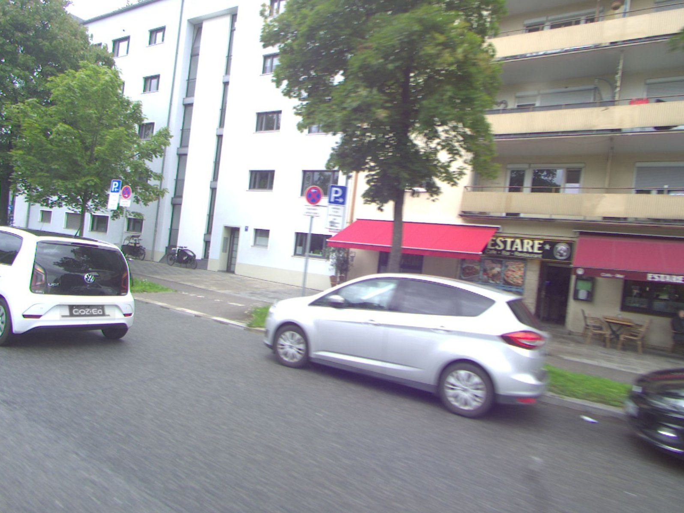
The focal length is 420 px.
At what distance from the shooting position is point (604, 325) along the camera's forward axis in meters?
13.1

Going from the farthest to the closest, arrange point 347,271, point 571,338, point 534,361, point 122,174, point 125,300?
point 347,271 > point 122,174 > point 571,338 > point 125,300 > point 534,361

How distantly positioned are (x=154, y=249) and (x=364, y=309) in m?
22.6

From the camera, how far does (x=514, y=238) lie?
49.0ft

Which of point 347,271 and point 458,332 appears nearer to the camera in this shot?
point 458,332

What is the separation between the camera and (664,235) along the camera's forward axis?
40.8 ft

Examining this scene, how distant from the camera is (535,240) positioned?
1452cm

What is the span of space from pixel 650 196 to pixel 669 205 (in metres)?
0.55

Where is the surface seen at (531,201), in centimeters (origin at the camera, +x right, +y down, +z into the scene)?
(648, -178, 1433)

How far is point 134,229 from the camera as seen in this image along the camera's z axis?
27.0 m

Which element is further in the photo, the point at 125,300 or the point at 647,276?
the point at 647,276

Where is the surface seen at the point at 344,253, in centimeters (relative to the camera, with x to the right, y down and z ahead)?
(10, -12, 1779)

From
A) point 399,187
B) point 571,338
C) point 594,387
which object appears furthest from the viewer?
point 571,338

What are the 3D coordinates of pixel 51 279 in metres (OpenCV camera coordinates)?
(-3.50, 0.27, 5.17)

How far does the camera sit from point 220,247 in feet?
74.1

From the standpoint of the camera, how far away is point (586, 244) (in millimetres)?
13017

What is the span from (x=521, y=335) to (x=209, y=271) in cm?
1921

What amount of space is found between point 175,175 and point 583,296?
22.3 metres

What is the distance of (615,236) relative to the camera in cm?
1319

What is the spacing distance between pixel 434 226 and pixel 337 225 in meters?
7.70

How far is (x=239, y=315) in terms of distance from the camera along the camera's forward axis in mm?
10860

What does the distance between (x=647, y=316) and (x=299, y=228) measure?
13.8 metres

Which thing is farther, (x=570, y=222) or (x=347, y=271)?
(x=347, y=271)
